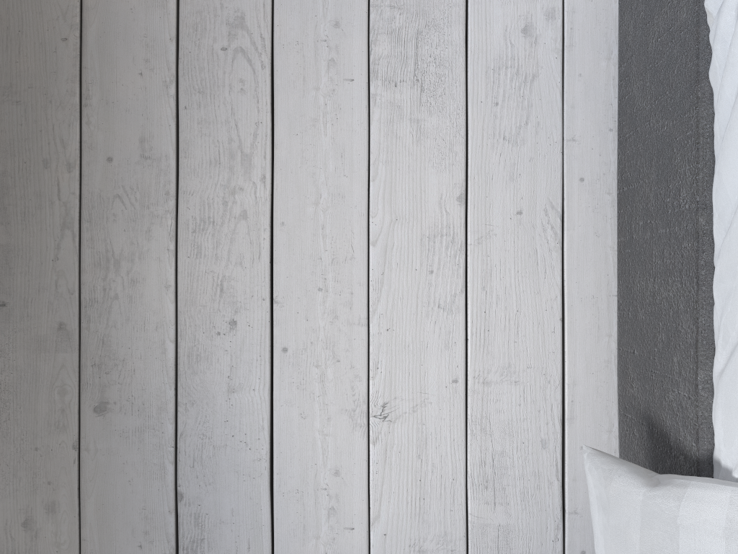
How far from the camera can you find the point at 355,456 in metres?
1.14

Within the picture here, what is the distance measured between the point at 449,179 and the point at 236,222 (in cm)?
39

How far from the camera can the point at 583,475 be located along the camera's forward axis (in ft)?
3.75

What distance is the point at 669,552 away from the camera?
0.75 metres

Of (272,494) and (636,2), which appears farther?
(272,494)

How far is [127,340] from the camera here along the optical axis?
114 centimetres

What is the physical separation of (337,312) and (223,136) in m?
0.38

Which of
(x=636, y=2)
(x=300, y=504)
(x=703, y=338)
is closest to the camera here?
(x=703, y=338)

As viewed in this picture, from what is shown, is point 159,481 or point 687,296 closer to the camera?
point 687,296

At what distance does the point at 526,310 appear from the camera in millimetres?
1144

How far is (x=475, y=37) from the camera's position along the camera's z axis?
115 centimetres

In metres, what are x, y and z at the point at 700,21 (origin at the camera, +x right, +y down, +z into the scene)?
(0.43, -0.33, 0.83)

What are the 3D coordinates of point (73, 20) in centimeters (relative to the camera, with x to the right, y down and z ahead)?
(-53, -45, 114)

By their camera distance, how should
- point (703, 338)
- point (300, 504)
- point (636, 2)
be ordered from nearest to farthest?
point (703, 338) < point (636, 2) < point (300, 504)

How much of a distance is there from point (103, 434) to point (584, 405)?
861 mm

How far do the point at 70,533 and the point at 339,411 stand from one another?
0.53 metres

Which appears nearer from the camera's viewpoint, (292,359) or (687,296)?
(687,296)

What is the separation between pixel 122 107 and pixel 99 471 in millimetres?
651

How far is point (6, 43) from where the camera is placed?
115 cm

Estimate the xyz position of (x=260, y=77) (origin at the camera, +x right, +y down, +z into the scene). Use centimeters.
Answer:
(-19, -35, 115)

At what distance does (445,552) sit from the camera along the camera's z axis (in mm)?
1142

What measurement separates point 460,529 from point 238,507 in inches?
15.6

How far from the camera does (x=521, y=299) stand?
1.14 m
